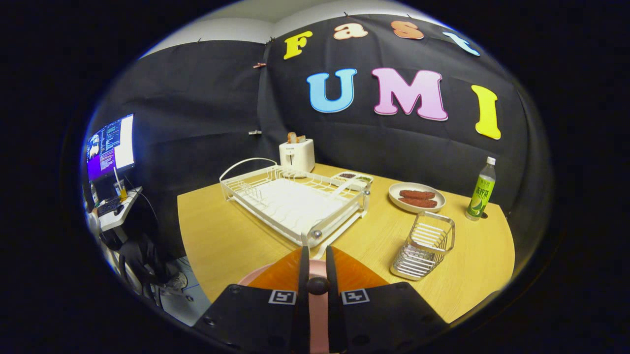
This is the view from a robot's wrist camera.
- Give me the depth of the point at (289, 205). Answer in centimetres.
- Approximately 44.2 centimetres
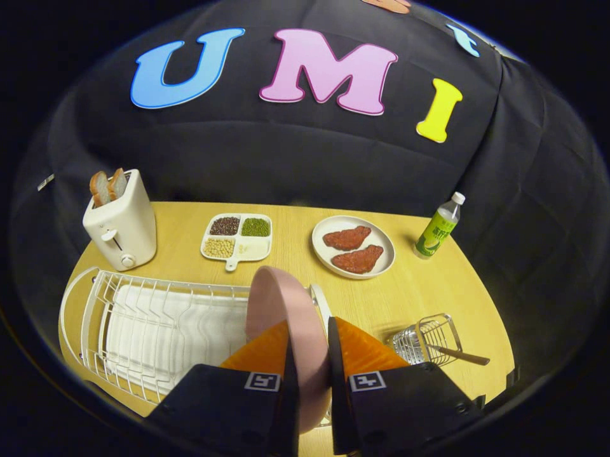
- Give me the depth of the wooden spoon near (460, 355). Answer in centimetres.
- Approximately 17.4 centimetres
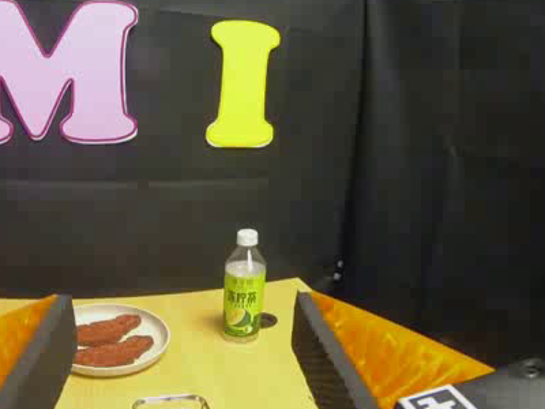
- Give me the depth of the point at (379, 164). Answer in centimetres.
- Approximately 107.3 centimetres
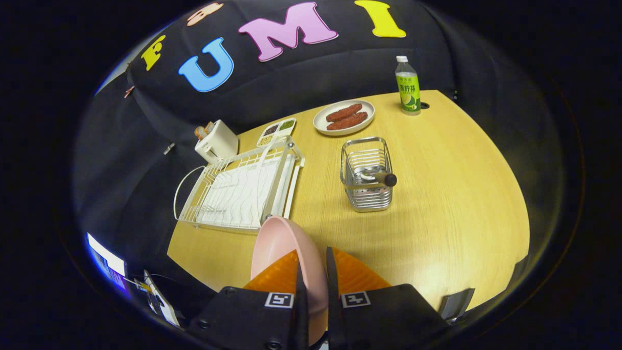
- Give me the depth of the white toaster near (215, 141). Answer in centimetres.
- Approximately 55.5 centimetres
